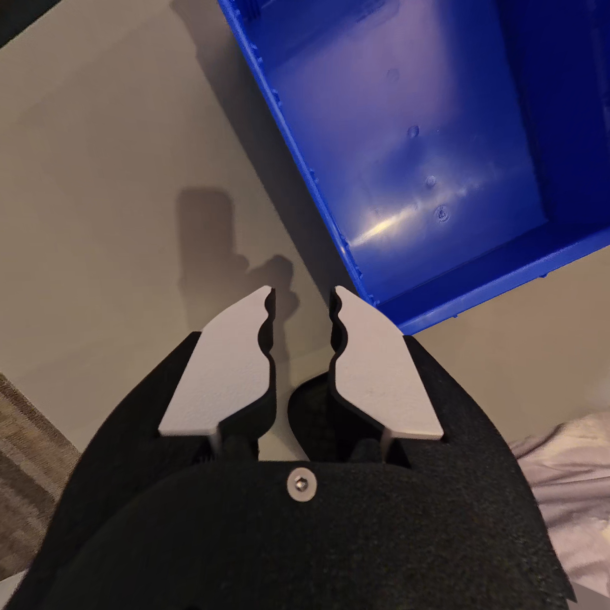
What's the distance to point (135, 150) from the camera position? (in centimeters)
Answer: Somewhere near 22 centimetres.
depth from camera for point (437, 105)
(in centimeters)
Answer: It's roughly 21 centimetres from the lens.
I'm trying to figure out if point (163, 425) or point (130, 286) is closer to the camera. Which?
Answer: Point (163, 425), I think.
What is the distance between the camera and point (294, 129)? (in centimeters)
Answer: It's 22 centimetres away.
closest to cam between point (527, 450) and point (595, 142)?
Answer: Point (595, 142) is nearer.
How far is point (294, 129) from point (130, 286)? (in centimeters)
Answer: I'd say 22 centimetres.
